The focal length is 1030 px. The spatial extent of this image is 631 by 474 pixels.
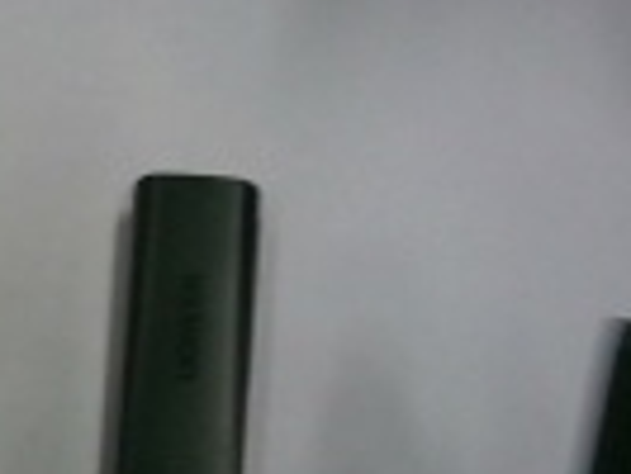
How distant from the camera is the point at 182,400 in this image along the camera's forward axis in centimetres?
13.4

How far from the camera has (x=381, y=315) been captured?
0.503ft

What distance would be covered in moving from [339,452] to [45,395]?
1.62 inches

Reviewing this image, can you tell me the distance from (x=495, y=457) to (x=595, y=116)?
0.196 feet

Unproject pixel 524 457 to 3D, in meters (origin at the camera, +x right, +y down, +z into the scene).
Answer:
(0.027, 0.030, 0.146)

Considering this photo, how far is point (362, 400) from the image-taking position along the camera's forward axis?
146mm

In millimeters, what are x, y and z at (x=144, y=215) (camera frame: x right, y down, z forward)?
(-24, -3, 146)

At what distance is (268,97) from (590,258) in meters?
0.05

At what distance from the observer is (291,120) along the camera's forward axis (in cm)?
16.7

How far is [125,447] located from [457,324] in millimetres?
52

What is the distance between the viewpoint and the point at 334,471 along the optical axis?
140mm

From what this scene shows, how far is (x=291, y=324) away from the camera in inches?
5.91

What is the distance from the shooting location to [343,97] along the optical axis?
0.560 feet

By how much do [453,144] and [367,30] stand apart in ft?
0.08

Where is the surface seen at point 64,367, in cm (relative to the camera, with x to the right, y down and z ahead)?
(-3.5, 1.8, 14.1)

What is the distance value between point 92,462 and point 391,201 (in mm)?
60

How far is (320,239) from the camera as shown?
0.517 ft

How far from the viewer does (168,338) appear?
5.43 inches
